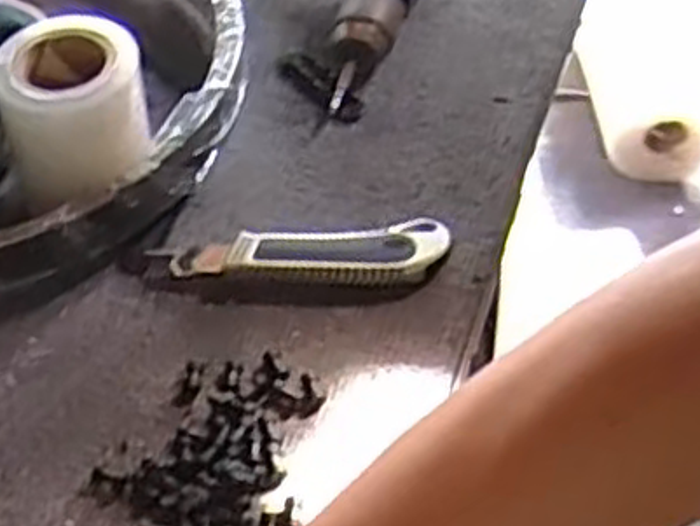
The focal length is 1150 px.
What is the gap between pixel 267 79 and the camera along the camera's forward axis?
78.5 centimetres

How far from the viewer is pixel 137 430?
0.585 metres

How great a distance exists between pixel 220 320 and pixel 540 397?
320mm

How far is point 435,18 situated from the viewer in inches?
32.47

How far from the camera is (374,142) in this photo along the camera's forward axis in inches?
28.75

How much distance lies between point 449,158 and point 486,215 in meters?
0.052

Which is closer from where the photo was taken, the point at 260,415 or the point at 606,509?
the point at 606,509

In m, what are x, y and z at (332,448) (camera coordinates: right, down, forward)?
(-0.009, 0.092, 0.576)

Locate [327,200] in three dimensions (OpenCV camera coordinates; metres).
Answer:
(-0.014, -0.038, 0.696)

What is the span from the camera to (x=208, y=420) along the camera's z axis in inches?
22.86

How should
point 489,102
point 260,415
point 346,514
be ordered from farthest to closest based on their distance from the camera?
point 489,102 → point 260,415 → point 346,514

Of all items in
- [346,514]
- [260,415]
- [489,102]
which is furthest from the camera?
[489,102]

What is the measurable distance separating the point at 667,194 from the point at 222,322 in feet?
6.014

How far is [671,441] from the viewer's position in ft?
1.146

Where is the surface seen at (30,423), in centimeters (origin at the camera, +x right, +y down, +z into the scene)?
(-16.8, 8.5, 58.9)

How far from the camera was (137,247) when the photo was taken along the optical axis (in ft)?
2.209

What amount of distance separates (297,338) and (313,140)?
16.0 cm

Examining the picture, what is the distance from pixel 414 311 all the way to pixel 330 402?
7.4cm

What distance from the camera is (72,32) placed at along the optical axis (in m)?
0.631

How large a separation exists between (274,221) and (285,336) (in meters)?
0.080

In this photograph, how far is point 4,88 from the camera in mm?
604

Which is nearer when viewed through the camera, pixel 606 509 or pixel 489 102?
pixel 606 509
